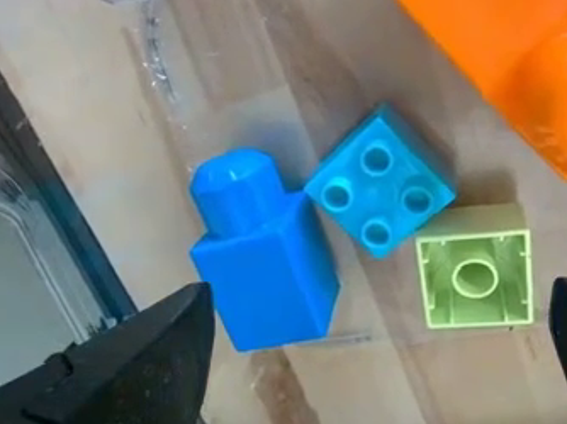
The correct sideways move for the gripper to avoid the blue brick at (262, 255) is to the right.
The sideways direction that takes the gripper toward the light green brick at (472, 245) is right.
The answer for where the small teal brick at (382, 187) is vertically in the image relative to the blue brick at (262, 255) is up.
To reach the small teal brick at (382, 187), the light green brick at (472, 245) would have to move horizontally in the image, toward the left.
